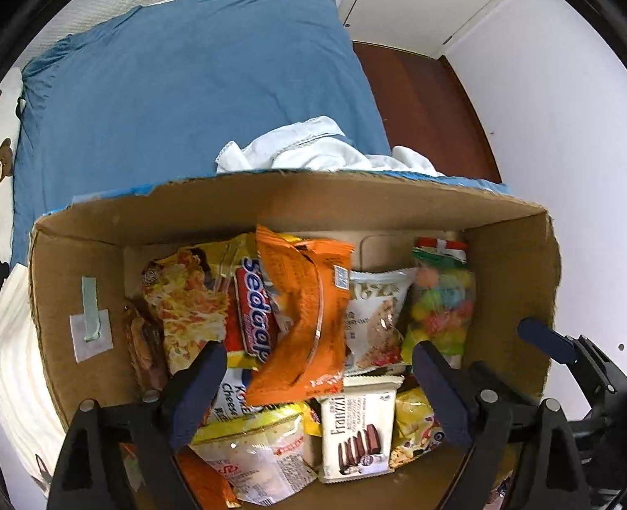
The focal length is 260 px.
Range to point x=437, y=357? approx. 8.8cm
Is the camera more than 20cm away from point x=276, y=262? no
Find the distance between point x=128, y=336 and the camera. approx. 14.7cm
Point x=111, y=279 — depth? approx. 14.7cm
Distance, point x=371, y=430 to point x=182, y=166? approx. 59.4cm
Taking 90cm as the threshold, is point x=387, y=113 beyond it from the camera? yes
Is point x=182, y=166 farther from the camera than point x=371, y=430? yes
